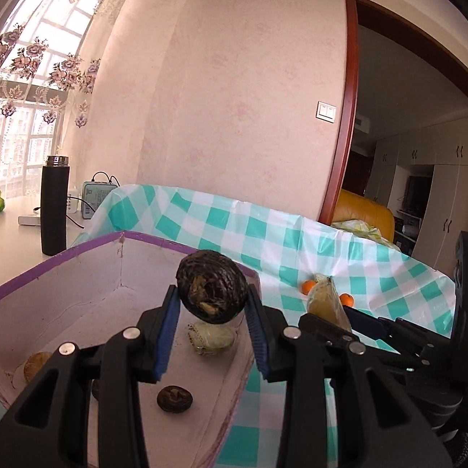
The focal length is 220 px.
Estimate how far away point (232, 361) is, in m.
0.287
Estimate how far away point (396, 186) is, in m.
2.471
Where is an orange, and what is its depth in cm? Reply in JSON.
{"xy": [347, 299], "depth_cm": 47.6}
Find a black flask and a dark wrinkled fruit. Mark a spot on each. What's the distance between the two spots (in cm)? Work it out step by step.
Black flask: at (56, 169), depth ≈ 35.9 cm
Dark wrinkled fruit: at (212, 286), depth ≈ 10.8 cm
Offset across the image ≈ 36.0 cm
Depth offset = 35.9 − 10.8 = 25.1 cm
Total distance = √(offset across the image² + depth offset²) = √(36.0² + 25.1²) = 43.9 cm
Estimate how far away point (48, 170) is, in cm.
34.9
